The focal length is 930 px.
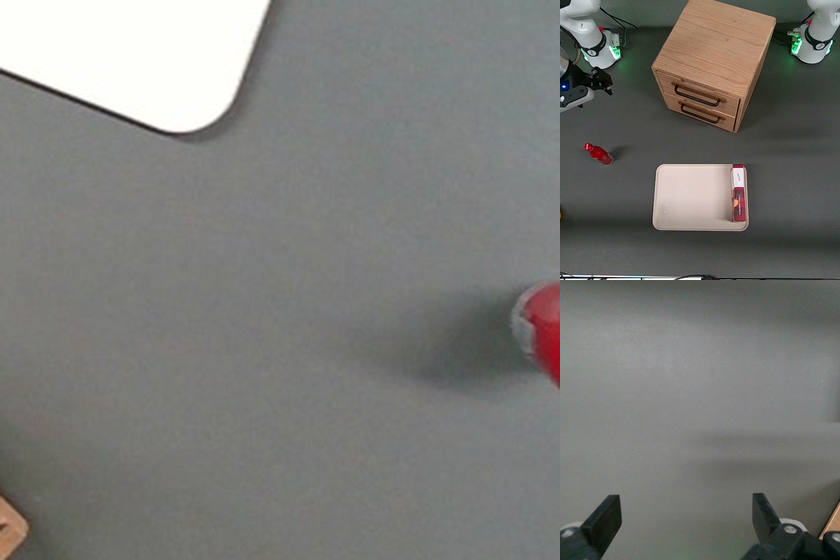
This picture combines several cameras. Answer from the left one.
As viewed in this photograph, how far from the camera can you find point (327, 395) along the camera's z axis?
0.579 metres

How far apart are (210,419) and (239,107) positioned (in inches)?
7.61

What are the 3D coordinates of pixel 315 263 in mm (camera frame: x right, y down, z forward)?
(21, -9, 571)

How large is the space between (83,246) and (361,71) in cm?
19.8

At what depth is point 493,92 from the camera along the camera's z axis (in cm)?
55.6

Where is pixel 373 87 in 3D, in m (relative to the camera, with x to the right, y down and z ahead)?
(0.053, -0.111, 0.559)

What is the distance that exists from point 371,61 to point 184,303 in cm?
18.1

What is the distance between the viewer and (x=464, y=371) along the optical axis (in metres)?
0.573

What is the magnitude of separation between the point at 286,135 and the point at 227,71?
0.170 feet

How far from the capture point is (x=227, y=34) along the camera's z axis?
1.829ft

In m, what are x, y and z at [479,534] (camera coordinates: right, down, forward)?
(0.125, 0.161, 0.583)

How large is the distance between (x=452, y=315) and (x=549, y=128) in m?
0.120

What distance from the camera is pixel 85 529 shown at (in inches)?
23.49

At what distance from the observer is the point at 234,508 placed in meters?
0.590

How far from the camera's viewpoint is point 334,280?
0.571m

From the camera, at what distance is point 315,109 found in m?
0.562

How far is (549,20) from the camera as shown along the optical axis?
1.806 feet

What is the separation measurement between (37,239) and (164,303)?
0.090m
